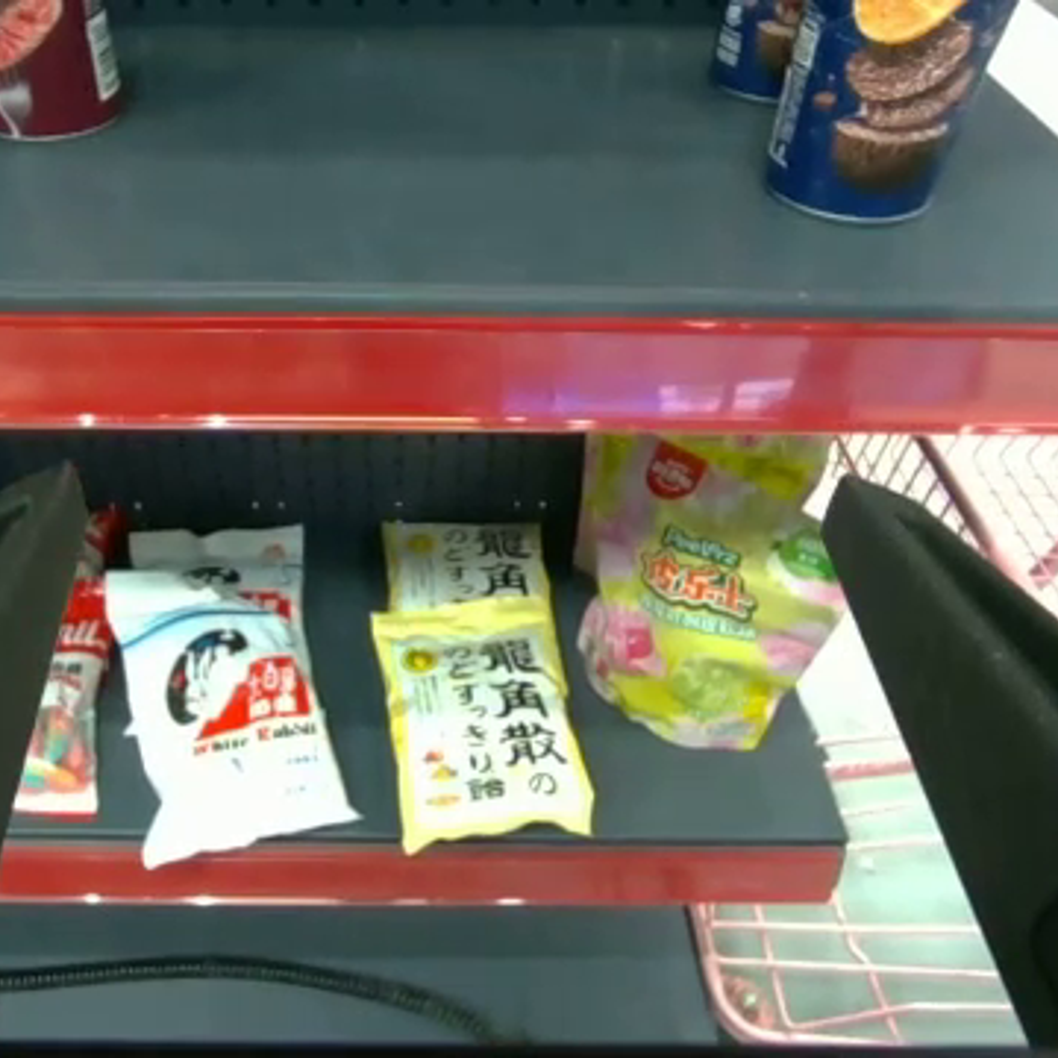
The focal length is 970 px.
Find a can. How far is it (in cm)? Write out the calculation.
Position in the image: (891, 57)
Endpoints: (787, 73), (963, 121)
Apparent size = sqrt((963 - 787)^2 + (121 - 73)^2) = 182 px
Actual size ≈ 6.2 cm
Depth = focal length * actual size / apparent size = 970 * 6.2 / 182 = 33.0 cm
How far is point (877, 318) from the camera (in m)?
0.320
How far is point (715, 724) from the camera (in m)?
0.640
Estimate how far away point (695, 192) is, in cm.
38.1
